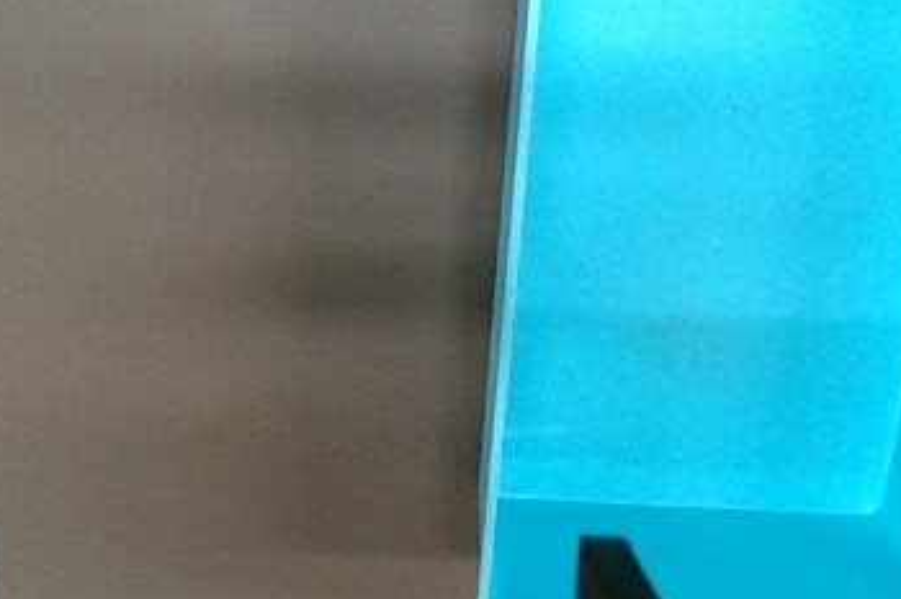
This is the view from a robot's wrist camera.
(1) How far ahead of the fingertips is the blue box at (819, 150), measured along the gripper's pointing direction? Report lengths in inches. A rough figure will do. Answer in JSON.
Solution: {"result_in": 13}
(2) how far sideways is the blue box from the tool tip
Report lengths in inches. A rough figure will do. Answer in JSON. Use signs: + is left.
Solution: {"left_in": -10}
